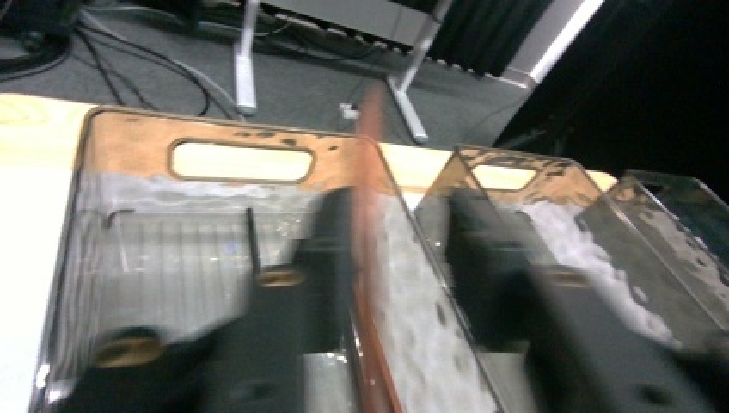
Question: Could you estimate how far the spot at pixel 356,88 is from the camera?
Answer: The spot at pixel 356,88 lies at roughly 1.720 m from the camera.

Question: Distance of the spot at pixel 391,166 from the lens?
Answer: The depth of the spot at pixel 391,166 is 0.392 m.

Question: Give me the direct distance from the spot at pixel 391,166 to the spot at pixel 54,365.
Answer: The spot at pixel 391,166 and the spot at pixel 54,365 are 0.321 m apart.

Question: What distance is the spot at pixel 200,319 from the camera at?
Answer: The distance from the camera to the spot at pixel 200,319 comes out to 0.202 m.

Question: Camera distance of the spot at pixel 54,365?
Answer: The spot at pixel 54,365 is at a depth of 0.108 m.

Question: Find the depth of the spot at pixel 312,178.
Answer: From the viewpoint of this photo, the spot at pixel 312,178 is 0.258 m away.

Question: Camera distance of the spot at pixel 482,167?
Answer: The spot at pixel 482,167 is at a depth of 0.323 m.

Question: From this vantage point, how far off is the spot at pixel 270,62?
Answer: The scene depth at the spot at pixel 270,62 is 1.596 m.

